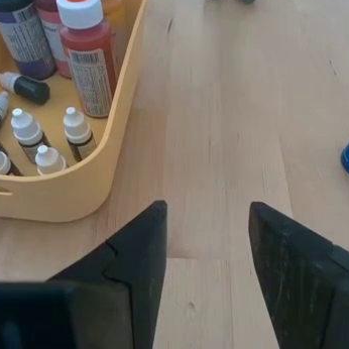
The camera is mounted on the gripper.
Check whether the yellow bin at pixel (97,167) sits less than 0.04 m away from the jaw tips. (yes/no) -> no
